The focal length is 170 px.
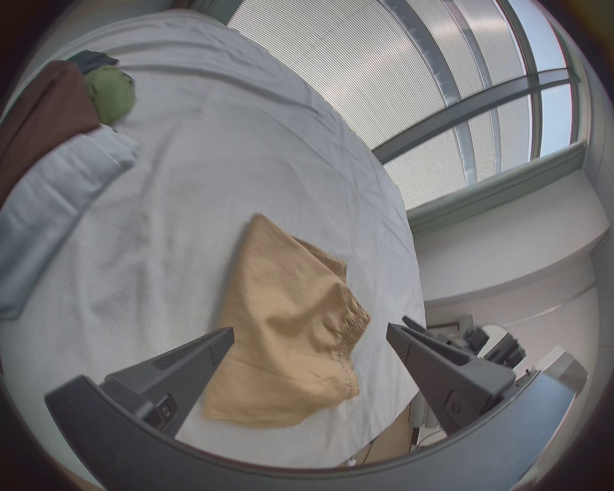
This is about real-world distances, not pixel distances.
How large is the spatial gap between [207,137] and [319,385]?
383 millimetres

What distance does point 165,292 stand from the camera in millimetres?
137

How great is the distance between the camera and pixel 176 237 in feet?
0.519

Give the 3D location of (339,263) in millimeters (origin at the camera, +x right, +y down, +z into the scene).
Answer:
(64, 35, 327)

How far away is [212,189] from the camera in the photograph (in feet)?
0.663

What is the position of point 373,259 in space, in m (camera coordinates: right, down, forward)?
(0.195, 0.038, 0.468)

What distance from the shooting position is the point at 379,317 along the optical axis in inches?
15.64

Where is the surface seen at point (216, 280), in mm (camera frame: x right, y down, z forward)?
(-108, 40, 180)

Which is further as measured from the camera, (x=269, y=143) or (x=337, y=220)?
(x=337, y=220)

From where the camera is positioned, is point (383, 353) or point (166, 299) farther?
point (383, 353)

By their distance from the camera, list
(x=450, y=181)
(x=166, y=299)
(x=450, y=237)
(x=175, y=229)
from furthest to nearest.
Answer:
(x=450, y=237) → (x=450, y=181) → (x=175, y=229) → (x=166, y=299)

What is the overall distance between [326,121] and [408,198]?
123.6cm

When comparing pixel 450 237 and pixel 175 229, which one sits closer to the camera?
pixel 175 229

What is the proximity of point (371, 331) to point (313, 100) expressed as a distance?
893mm

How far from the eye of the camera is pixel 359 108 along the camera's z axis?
2.872 ft

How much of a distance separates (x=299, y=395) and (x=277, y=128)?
482 mm

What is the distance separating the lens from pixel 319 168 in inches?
16.08

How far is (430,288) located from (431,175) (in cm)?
113.4

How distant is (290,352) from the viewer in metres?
0.178

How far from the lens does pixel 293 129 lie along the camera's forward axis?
38.3 centimetres

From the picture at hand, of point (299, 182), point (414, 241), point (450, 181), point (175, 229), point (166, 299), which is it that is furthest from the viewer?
point (414, 241)

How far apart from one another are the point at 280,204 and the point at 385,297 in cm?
40.2

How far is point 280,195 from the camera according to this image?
0.288m
